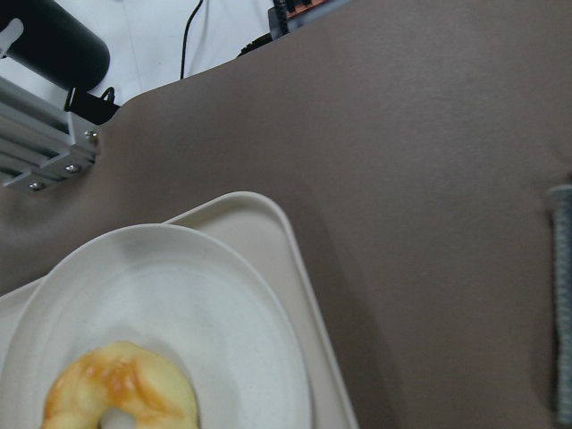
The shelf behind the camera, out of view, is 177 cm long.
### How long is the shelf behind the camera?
177 cm

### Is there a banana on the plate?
No, there is no banana on the plate.

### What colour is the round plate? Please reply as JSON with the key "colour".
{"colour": "white"}

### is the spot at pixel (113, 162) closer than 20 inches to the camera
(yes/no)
Yes.

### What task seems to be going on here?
It looks like a robot is handling a ring-shaped food item on a plate, perhaps picking it up or having just placed it.

